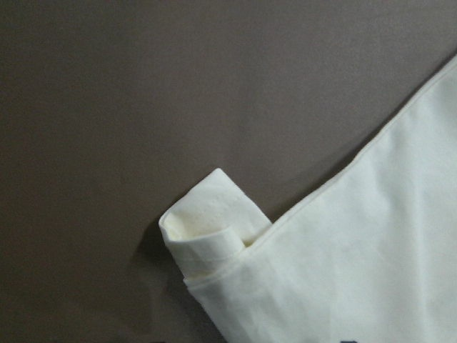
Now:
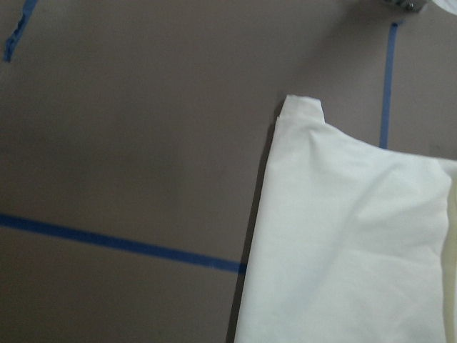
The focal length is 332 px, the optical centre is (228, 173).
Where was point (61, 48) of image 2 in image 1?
out of view
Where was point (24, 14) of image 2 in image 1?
out of view
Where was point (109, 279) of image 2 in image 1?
out of view
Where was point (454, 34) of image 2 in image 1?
out of view
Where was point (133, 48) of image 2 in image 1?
out of view
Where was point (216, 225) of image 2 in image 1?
out of view
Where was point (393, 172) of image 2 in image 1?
out of view
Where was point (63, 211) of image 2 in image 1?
out of view
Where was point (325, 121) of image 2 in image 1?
out of view
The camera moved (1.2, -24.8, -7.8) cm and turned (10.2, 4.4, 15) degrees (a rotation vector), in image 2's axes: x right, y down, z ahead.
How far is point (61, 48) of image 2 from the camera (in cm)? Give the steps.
Same point in image 1: out of view, so can't triangulate
Depth ≈ 32.0 cm
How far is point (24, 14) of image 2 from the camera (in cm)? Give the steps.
Same point in image 1: out of view, so can't triangulate
Depth ≈ 32.0 cm
